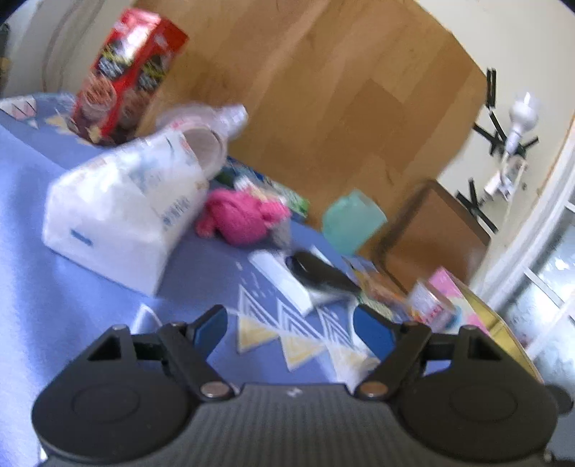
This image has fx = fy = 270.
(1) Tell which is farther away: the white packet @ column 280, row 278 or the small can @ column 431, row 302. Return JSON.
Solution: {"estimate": "small can"}
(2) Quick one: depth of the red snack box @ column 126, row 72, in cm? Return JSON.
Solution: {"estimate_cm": 23.2}
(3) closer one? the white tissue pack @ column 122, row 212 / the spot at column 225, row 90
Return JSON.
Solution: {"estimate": "white tissue pack @ column 122, row 212"}
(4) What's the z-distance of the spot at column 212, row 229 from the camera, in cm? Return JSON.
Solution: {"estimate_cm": 25.7}
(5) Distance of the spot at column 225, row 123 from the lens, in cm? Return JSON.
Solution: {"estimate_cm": 34.9}
